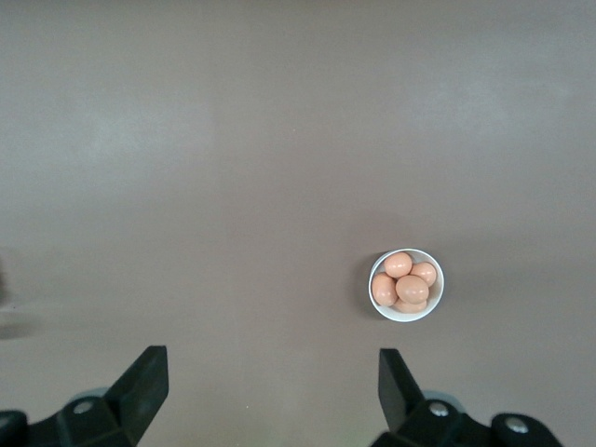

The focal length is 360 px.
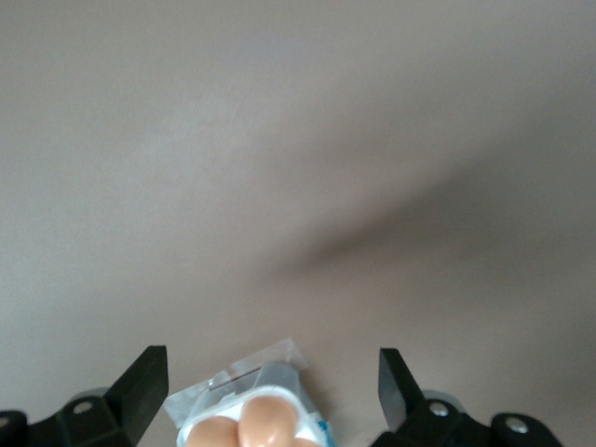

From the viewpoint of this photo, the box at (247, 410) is 0.255 m away.
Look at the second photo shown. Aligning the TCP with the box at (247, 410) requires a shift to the left.
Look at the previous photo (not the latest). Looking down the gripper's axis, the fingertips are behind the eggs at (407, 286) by 0.375 m.
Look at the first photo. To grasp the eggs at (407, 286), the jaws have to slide right.
